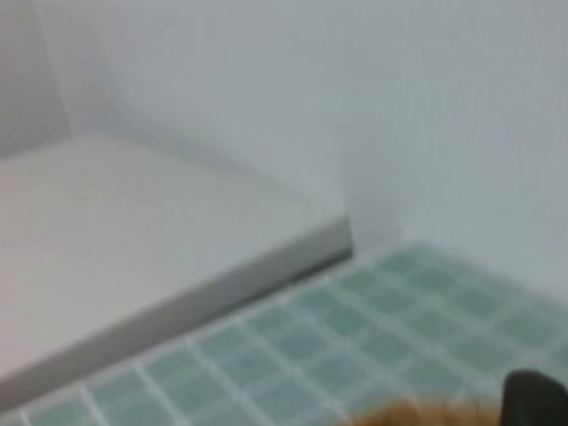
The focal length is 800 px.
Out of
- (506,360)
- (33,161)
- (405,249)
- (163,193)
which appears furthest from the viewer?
(33,161)

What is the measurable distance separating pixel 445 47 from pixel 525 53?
6.1 cm

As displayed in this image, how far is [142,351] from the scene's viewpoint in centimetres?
55.2

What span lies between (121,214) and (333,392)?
1.100 ft

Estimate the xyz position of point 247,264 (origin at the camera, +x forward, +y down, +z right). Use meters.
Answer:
(0.603, 0.039, -0.027)

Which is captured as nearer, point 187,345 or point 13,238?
point 187,345

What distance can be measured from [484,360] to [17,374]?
287 millimetres

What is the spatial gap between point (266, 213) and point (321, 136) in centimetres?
8.5

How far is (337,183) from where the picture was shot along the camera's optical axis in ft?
2.161

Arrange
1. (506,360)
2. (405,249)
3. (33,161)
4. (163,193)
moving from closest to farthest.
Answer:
(506,360) < (405,249) < (163,193) < (33,161)

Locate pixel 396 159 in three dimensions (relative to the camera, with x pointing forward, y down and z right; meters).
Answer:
(0.592, -0.040, 0.084)

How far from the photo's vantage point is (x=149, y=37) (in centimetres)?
81.9

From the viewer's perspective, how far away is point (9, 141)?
1052mm

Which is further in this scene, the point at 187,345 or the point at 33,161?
the point at 33,161

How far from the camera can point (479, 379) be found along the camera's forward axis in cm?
45.7

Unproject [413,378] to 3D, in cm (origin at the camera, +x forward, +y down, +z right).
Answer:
(46.7, 9.7, 7.6)

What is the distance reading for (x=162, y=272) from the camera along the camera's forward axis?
0.601m

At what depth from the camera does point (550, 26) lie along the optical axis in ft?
1.479

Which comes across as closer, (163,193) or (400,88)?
(400,88)

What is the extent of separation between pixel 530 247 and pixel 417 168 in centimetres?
10.1

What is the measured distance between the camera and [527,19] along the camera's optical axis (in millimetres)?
460

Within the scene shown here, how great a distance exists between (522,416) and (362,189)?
54.0cm

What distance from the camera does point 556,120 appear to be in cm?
47.0
